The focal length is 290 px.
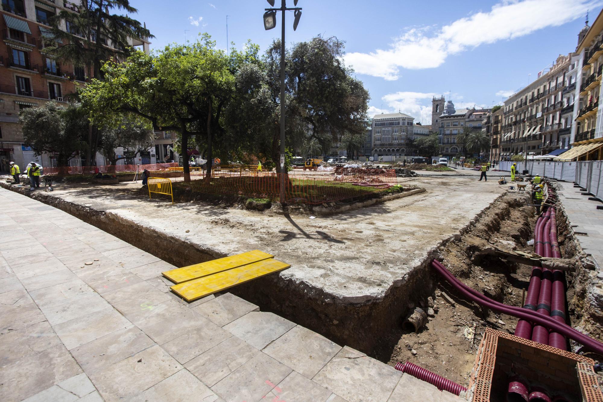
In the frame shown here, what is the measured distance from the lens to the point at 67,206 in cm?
1221

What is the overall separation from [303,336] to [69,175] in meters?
26.8

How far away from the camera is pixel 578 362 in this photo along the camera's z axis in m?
3.16

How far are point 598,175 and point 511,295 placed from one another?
12.0 metres

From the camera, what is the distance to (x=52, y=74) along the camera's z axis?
111ft

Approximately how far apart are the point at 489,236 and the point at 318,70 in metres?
8.62

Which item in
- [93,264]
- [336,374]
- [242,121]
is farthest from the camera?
[242,121]

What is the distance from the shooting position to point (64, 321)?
11.1 ft

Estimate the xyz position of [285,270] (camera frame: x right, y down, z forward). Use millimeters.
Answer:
(-272, 1166, 4930)

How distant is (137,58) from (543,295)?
17927mm

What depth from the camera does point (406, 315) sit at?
4727 millimetres

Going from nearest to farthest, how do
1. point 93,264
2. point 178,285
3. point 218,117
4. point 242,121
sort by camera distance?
1. point 178,285
2. point 93,264
3. point 242,121
4. point 218,117

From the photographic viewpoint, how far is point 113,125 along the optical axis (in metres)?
16.7

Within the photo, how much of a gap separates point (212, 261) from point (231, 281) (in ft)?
3.45

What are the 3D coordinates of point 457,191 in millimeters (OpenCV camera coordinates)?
(9967, -616, 18641)

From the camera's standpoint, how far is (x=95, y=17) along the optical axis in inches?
866

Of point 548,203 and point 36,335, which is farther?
point 548,203

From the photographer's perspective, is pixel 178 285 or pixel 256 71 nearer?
pixel 178 285

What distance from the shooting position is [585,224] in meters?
8.34

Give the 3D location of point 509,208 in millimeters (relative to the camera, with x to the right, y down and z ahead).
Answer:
(9500, 344, 13336)

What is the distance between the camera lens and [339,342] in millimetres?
4094

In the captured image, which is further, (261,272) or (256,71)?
(256,71)

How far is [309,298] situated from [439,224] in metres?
5.90
